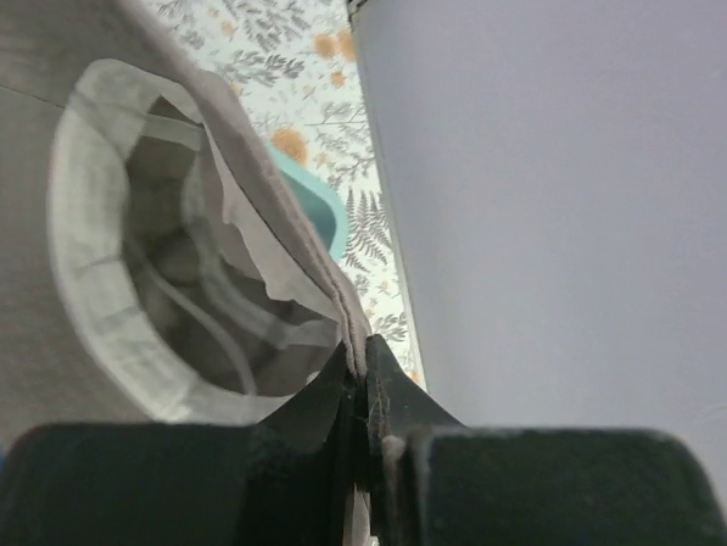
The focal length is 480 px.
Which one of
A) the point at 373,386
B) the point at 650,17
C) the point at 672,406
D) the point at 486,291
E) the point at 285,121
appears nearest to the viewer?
the point at 373,386

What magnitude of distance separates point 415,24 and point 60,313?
0.505 meters

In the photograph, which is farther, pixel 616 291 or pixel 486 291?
pixel 486 291

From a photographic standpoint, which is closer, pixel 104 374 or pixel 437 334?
pixel 104 374

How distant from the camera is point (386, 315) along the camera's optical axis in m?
0.571

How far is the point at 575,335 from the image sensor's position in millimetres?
489

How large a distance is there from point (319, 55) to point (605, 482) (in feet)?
1.918

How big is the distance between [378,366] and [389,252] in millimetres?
474

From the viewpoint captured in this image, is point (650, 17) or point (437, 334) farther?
point (437, 334)

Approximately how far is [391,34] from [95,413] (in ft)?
1.786

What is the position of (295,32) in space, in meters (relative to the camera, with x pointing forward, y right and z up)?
(0.529, -0.076, 0.266)

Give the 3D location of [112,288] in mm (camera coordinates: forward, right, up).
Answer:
(250, -132, -8)

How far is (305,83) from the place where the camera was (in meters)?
0.531

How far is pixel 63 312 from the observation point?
241 mm

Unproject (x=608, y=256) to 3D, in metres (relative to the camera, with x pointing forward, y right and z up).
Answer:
(0.451, 0.233, 0.016)

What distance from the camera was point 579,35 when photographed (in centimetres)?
43.7

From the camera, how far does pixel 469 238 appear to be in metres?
0.565

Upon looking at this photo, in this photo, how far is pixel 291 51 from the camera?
52.4cm

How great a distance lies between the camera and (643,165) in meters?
0.416

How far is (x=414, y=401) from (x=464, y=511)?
0.061 metres

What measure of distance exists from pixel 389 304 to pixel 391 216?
113 mm

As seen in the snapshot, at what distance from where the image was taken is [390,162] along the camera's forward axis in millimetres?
624

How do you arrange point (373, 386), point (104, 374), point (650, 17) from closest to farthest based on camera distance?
1. point (373, 386)
2. point (104, 374)
3. point (650, 17)
